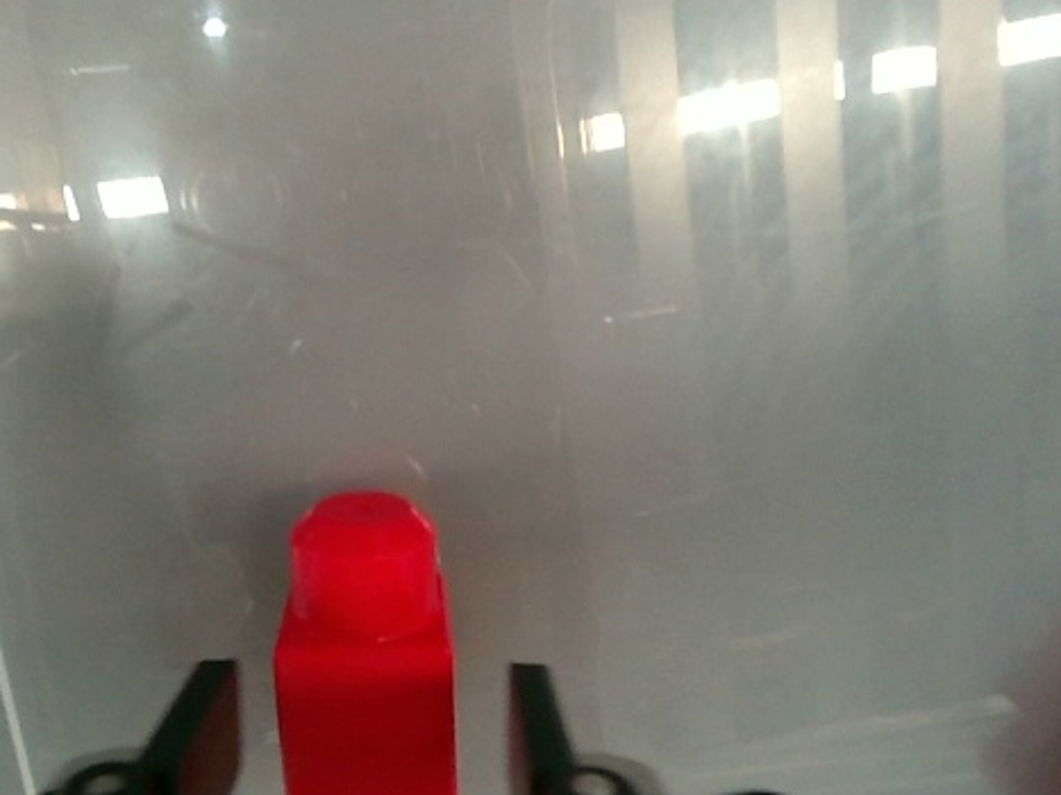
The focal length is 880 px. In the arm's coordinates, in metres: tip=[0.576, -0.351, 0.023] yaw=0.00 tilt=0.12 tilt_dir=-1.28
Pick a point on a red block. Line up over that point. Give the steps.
Red block: pixel (366, 687)
Where the gripper would land: (369, 744)
Offset right in the picture ≈ 0.000 m
Offset up in the picture ≈ 0.018 m
Picture right, in the arm's axes = (cos(yaw), sin(yaw)) = (cos(0.00), sin(0.00)) = (1.000, 0.000)
Picture up, in the arm's axes = (-sin(yaw), cos(yaw)) = (0.000, 1.000)
Move = offset right × picture right + offset up × picture up = 0.000 × (1.000, 0.000) + 0.018 × (0.000, 1.000) = (0.000, 0.018) m
Goal = tip + move = (0.576, -0.351) + (0.000, 0.018) = (0.576, -0.333) m
Distance to move = √(0.000² + 0.018²) = 0.018 m
Already lined up (within 0.02 m)? 0.018 < 0.02, so yes
